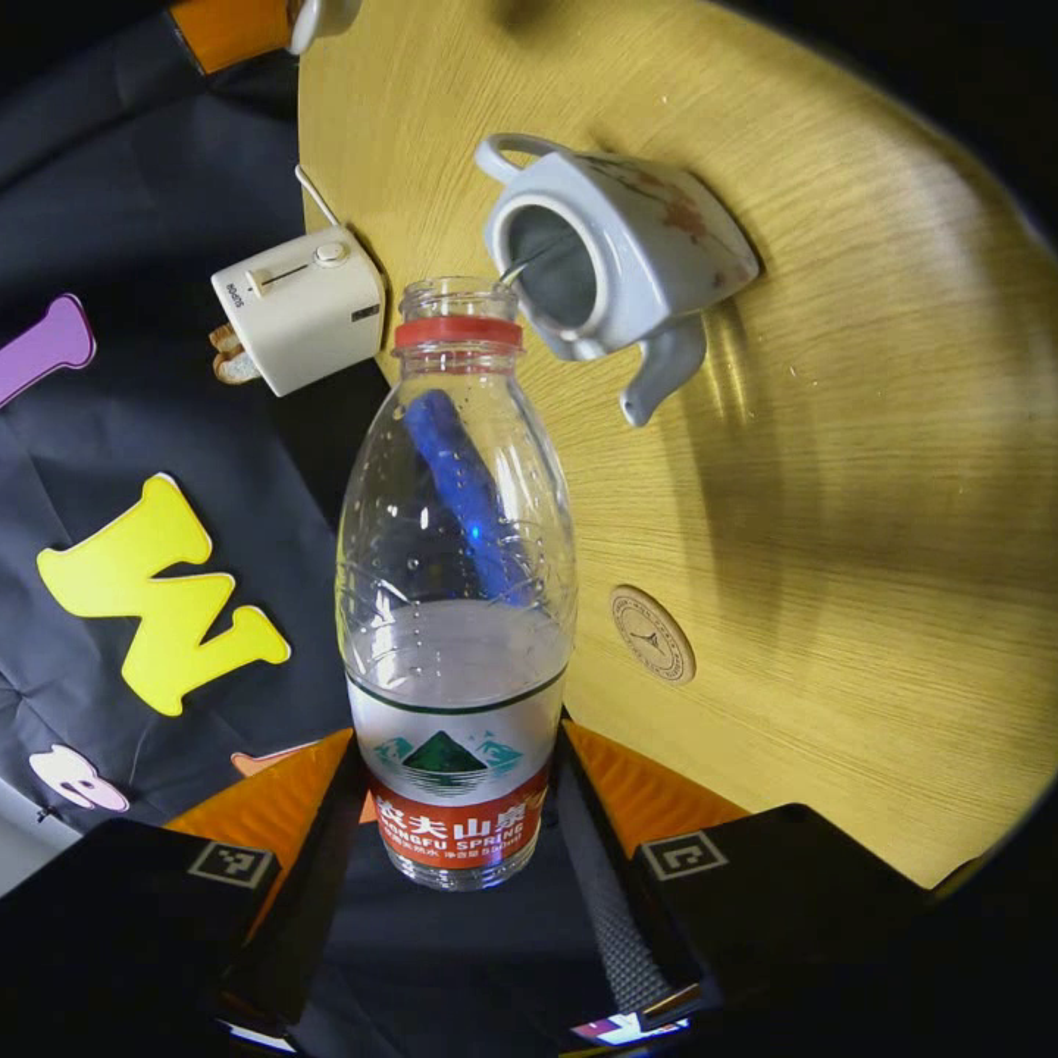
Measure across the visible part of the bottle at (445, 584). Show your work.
Physical size ~ 5.1 cm
Edges: (337, 584), (575, 584)
Apparent size = 575 - 337 = 238 px
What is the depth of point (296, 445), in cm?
56.9
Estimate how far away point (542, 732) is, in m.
0.101
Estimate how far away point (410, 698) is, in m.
0.090
